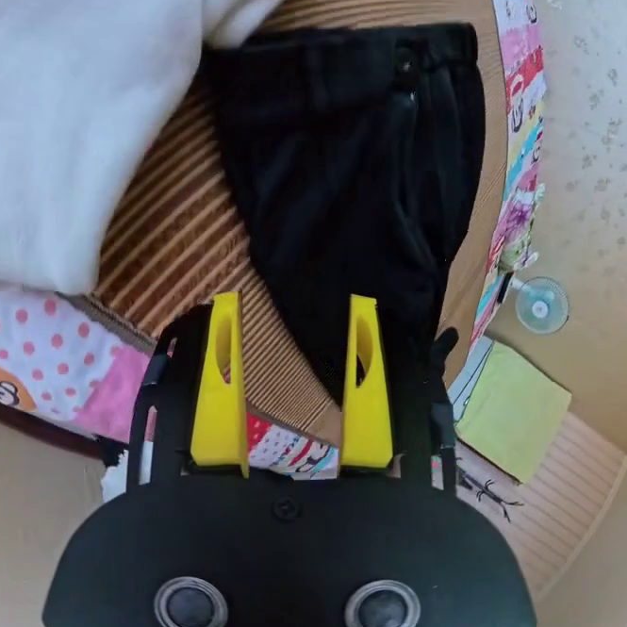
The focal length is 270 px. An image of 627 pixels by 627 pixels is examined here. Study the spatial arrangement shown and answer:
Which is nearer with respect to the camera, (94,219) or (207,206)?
(94,219)

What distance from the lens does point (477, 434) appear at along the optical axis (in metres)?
2.318

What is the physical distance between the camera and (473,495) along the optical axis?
2145 mm

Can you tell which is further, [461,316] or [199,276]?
[461,316]

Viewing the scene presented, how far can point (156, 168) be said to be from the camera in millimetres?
158

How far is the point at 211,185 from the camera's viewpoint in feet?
0.643

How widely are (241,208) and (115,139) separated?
12.8cm

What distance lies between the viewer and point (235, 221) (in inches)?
9.03

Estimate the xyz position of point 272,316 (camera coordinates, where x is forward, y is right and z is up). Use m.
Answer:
(0.316, -0.050, -0.004)

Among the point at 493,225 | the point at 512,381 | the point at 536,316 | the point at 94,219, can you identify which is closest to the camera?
the point at 94,219

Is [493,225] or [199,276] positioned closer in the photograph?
[199,276]

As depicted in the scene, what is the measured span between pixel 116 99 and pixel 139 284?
14.7cm

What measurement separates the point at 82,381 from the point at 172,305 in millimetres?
117

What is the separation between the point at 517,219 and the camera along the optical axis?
3.505 ft

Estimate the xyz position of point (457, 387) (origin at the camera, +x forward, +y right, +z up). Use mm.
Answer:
(2523, 1517, -777)

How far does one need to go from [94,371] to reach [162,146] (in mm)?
204

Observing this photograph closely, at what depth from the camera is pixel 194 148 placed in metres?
0.170

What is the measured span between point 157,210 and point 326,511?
0.709 ft

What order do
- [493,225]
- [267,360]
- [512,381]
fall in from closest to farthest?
[267,360] < [493,225] < [512,381]

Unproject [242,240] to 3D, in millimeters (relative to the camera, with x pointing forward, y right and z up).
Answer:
(245, -68, 70)

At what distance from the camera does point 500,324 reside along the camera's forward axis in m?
2.377

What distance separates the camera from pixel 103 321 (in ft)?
0.595

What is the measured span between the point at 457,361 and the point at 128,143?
180.1cm
